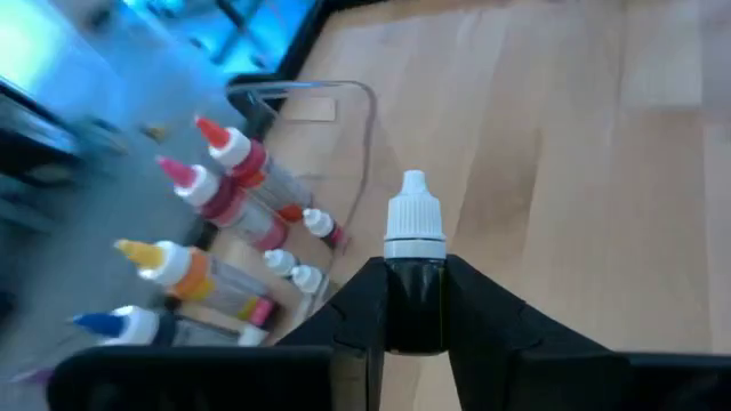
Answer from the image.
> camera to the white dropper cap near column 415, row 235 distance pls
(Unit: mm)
The white dropper cap near column 415, row 235 sits about 98 millimetres away.
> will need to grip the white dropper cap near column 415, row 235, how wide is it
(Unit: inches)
About 0.6 inches.
